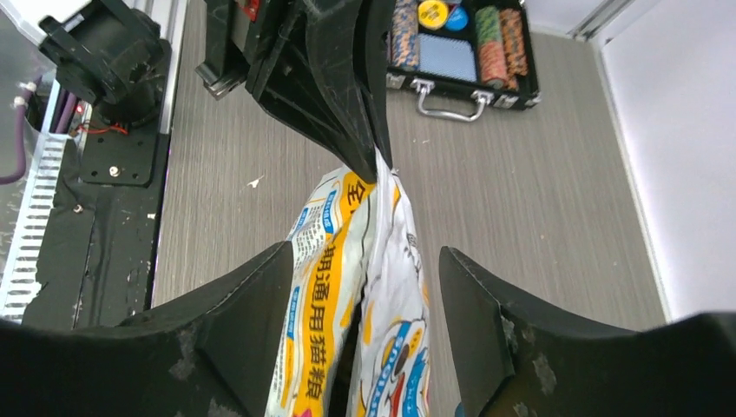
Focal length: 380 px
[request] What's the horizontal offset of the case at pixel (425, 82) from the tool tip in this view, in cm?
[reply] Looks like 8.0 centimetres right.
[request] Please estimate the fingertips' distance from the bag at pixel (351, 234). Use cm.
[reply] Distance is 6.7 centimetres.
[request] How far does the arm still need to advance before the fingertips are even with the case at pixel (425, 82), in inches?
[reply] Approximately 15.5 inches.
